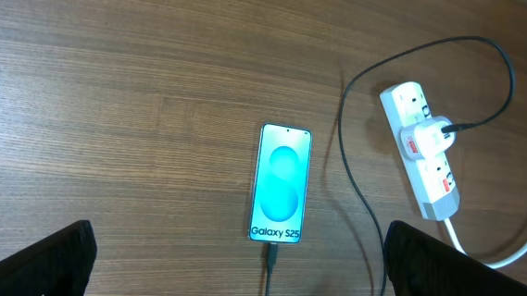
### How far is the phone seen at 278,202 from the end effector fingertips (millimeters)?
290 millimeters

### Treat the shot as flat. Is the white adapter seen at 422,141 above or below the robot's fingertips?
Above

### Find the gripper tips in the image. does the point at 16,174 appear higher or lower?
Higher

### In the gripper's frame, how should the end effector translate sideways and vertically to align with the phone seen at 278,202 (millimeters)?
Right: 44 millimeters / down: 174 millimeters

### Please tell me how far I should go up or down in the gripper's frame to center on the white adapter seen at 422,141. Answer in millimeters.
Down: 118 millimeters

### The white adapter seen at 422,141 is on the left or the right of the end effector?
Right

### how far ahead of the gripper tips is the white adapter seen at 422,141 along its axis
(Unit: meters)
0.283 meters

